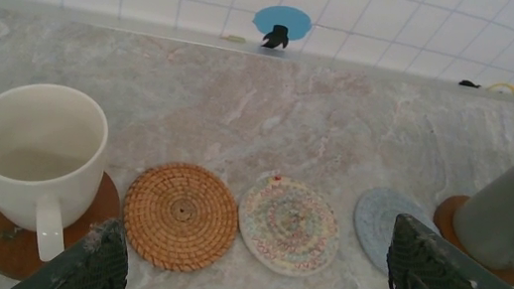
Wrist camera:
[request] Say someone nudges the cream cup at (36, 151) straight away from the middle of the picture. Would it slide right or left?
[reply] left
[request] If the photo were mistakenly rotated 180 degrees and then flipped top-to-bottom, which side of centre would the cream cup at (36, 151) be on, left or right?
[reply] right
